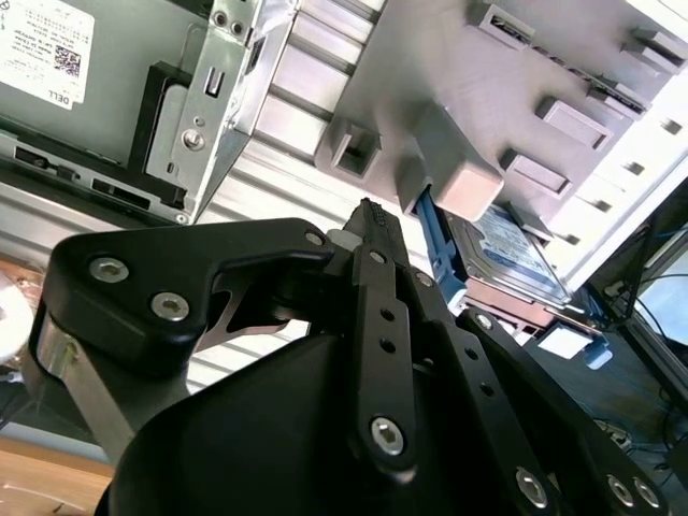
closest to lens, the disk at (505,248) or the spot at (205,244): spot at (205,244)
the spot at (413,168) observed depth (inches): 13.8
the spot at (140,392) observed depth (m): 0.070
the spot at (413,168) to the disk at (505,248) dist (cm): 10.5
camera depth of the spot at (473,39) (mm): 305
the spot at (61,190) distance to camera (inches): 7.7
